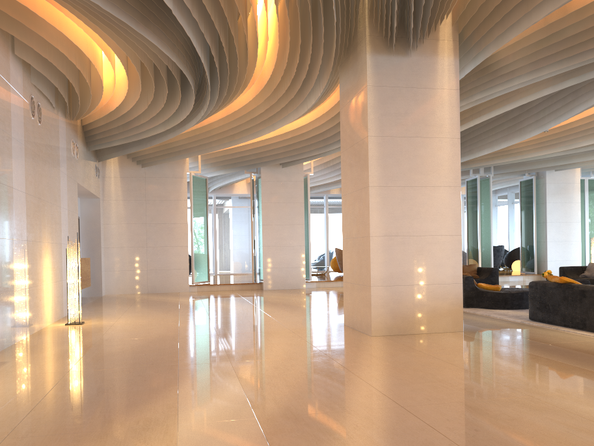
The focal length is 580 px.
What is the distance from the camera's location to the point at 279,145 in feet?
48.7

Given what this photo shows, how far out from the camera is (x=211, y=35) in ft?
23.9

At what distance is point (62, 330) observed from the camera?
27.5 feet

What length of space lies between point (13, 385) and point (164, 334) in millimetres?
2916

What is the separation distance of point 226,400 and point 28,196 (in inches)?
212

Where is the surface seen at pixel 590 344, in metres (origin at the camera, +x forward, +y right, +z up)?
(6.18, 3.20, -1.33)

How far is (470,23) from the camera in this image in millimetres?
7306

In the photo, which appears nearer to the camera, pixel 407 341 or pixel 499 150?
pixel 407 341

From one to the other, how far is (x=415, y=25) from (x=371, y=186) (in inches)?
84.1

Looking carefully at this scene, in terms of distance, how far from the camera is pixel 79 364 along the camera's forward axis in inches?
223

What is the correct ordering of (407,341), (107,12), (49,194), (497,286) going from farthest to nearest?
(497,286), (49,194), (407,341), (107,12)

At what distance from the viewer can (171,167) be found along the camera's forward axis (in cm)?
1647

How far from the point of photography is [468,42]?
766 cm

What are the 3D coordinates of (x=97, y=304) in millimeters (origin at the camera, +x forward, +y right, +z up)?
(12801, -4424, -1811)

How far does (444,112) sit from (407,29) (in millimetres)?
1122

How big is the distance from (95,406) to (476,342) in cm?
428

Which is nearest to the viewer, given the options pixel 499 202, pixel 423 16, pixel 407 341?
pixel 407 341

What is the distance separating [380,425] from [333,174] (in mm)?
16171

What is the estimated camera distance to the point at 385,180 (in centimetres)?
727

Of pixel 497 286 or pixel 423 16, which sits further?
pixel 497 286

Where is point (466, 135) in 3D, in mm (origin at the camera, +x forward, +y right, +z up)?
(14732, 4307, 2219)

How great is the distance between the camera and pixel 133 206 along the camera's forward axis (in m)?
16.2

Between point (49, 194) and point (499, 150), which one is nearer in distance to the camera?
point (49, 194)
